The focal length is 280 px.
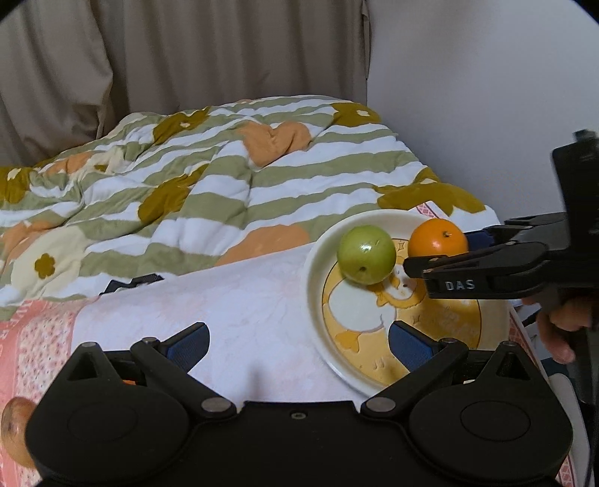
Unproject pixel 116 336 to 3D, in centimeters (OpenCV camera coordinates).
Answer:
(-18.3, 7.6, 23.1)

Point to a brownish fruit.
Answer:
(13,431)

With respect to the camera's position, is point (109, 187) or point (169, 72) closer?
point (109, 187)

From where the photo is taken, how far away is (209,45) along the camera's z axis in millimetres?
873

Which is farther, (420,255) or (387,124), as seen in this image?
(387,124)

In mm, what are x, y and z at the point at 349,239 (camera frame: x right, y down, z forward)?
(44, -19, 240)

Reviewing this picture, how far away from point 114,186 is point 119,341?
60.7 centimetres

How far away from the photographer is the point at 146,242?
22.10 inches

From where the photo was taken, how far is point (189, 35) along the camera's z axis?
2.655ft

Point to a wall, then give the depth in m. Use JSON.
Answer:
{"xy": [487, 94], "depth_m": 0.527}

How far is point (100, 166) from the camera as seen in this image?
2.399ft

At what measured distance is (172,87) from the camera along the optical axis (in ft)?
3.256

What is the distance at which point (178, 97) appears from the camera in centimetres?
104.0

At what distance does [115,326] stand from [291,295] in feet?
0.609

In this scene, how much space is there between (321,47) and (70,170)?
1159 millimetres

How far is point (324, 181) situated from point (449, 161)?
0.466m

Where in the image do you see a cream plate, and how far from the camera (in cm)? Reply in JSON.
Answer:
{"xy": [318, 307], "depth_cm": 23.6}

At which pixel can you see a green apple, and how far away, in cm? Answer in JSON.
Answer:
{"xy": [366, 254], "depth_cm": 23.3}

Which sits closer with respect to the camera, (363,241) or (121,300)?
(363,241)

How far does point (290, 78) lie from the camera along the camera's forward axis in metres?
1.119

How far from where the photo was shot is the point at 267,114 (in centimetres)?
90.5
